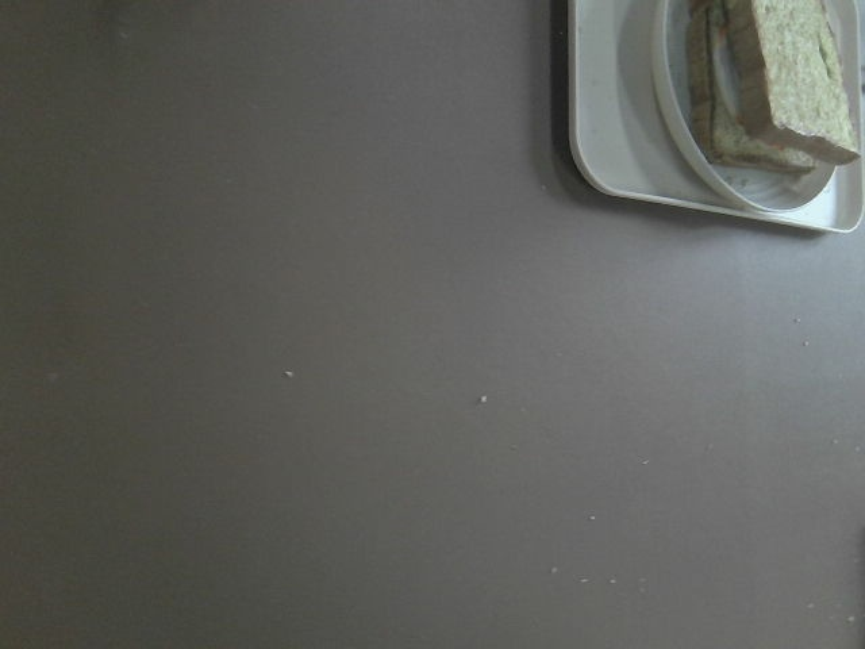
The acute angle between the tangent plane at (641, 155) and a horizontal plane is 2°.
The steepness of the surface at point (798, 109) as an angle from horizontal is 9°.
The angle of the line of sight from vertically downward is 27°.
